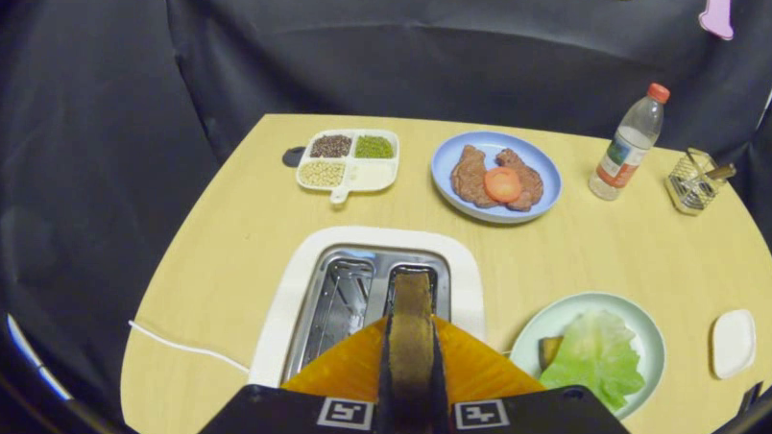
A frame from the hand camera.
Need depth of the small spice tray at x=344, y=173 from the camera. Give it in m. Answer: Depth: 0.454 meters.
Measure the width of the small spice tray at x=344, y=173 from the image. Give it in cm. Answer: Something like 15.8 centimeters.
